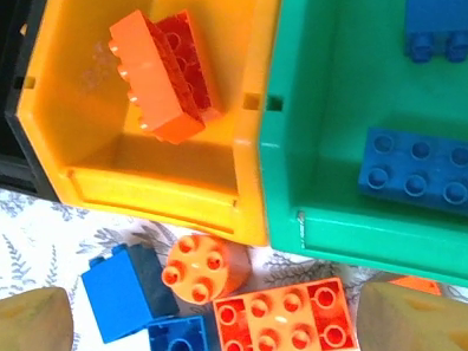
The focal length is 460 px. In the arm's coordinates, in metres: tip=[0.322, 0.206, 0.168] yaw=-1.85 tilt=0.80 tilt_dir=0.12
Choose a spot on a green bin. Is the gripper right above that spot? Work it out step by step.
Green bin: pixel (324, 25)
Where the gripper would land: (322, 281)
Offset right in the picture: about 0.016 m
Offset up in the picture: about 0.116 m
Picture right, in the arm's axes = (cos(yaw), sin(yaw)) = (cos(-1.85), sin(-1.85)) = (-0.276, -0.961)
Picture up, in the arm's axes = (-sin(yaw), cos(yaw)) = (0.961, -0.276)
Move = offset right * picture right + offset up * picture up = 0.016 * (-0.276, -0.961) + 0.116 * (0.961, -0.276) = (0.107, -0.047) m
New position = tip + move = (0.322, 0.206) + (0.107, -0.047) = (0.429, 0.159) m
Length of the move = sqrt(0.107^2 + (-0.047)^2) = 0.117 m
Lined up (within 0.02 m)? 0.117 >= 0.02, so no
